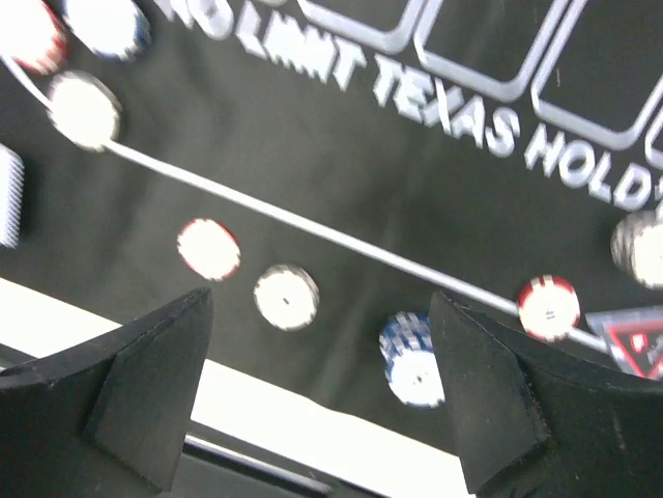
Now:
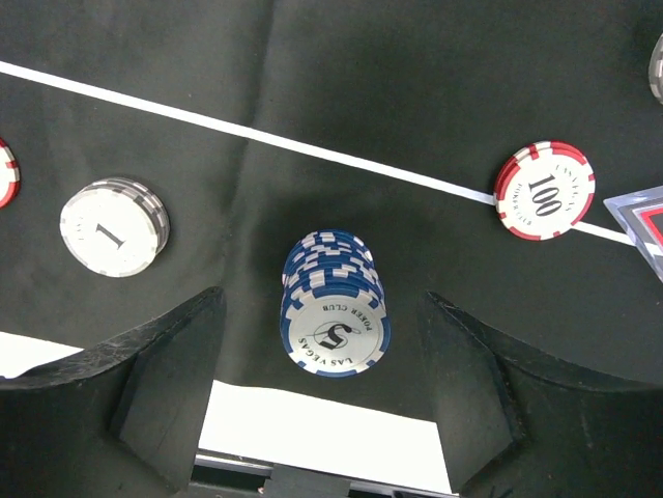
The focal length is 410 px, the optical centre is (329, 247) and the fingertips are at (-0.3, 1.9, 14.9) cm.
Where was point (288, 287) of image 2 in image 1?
[392, 343]
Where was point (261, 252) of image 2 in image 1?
[368, 320]
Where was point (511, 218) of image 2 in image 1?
[527, 322]
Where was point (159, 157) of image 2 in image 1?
[319, 258]
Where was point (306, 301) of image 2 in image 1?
[406, 353]
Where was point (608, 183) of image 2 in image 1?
[587, 307]
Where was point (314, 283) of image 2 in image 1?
[411, 343]
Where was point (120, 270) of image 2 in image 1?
[287, 325]
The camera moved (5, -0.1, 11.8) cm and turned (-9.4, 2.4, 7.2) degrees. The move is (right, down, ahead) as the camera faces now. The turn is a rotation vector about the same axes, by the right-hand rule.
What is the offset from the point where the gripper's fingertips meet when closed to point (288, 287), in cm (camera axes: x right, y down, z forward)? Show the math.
In image 1: (392, 343)
Lens distortion: small
Without the rotation = (392, 343) rotated by (9.4, -2.4, -7.2) degrees = (380, 267)
Disparity in x = 380 - 288 = 92 px
Pixels from centre = 380 - 329 = 51 px
Depth = (focal length * move right - pixels from centre * move ahead) / disparity = (410 * 5 - 51 * 11.8) / 92 = (2050 - 601.8) / 92 = 1448.2 / 92 = 15.7 cm
Right of the camera = (x - centre x) * depth / focal length = (288 - 329) * 15.7 / 410 = -1.6 cm
Down from the camera = (y - centre y) * depth / focal length = (287 - 247) * 15.7 / 410 = 1.5 cm
Offset = (right, down, depth) - fingertips = (-1.6, 1.5, 15.7) - (-0.3, 1.9, 14.9) = (-1.3, -0.4, 0.8) cm
Is that point where the fingertips would close? maybe
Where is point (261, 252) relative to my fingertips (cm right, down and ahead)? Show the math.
In image 1: (368, 320)
Lens distortion: small
Without the rotation = (368, 320) rotated by (9.4, -2.4, -7.2) degrees = (355, 248)
Disparity in x = 355 - 261 = 94 px
Pixels from centre = 355 - 329 = 26 px
Depth = (focal length * move right - pixels from centre * move ahead) / disparity = (410 * 5 - 26 * 11.8) / 94 = (2050 - 306.8) / 94 = 1743.2 / 94 = 18.5 cm
Right of the camera = (x - centre x) * depth / focal length = (261 - 329) * 18.5 / 410 = -3.1 cm
Down from the camera = (y - centre y) * depth / focal length = (252 - 247) * 18.5 / 410 = 0.2 cm
Offset = (right, down, depth) - fingertips = (-3.1, 0.2, 18.5) - (-0.3, 1.9, 14.9) = (-2.8, -1.7, 3.6) cm
Is that point where the fingertips would close? no
